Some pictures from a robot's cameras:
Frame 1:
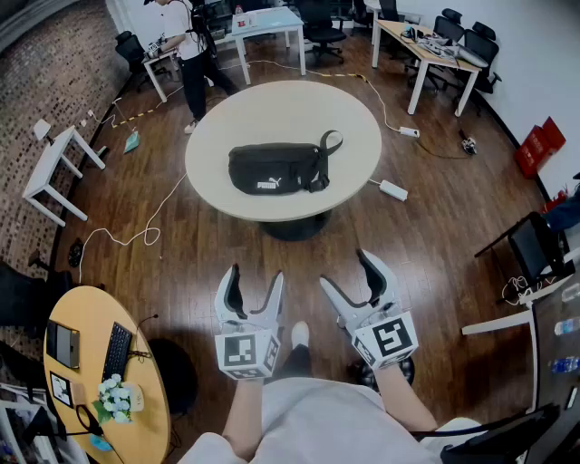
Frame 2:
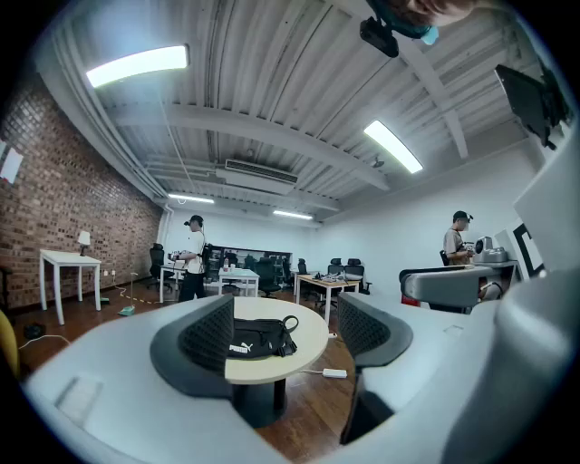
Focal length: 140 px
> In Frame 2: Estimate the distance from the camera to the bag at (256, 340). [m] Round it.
The camera is 0.5 meters from the bag at (256, 340).
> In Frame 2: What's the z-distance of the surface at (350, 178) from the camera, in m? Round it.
3.0 meters.
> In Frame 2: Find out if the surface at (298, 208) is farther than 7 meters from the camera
nope
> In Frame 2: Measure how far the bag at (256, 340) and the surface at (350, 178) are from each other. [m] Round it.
Around 3.4 meters.
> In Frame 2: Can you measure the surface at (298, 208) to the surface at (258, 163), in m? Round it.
About 2.7 meters, straight-line.
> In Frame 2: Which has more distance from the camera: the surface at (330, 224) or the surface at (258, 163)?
The farther one is the surface at (330, 224).
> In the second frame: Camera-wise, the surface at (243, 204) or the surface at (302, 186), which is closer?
The surface at (302, 186), it seems.
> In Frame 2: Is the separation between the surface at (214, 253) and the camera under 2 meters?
nope
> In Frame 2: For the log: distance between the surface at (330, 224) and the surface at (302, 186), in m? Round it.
roughly 1.9 meters
